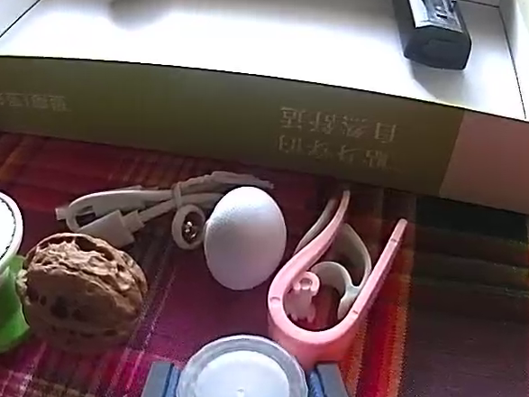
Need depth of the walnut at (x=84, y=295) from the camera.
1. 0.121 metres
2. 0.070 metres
1
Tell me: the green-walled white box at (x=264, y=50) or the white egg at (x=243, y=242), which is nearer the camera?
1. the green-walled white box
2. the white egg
2
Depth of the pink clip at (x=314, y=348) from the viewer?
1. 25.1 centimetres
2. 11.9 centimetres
2
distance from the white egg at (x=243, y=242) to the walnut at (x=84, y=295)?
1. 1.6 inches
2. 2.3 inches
1
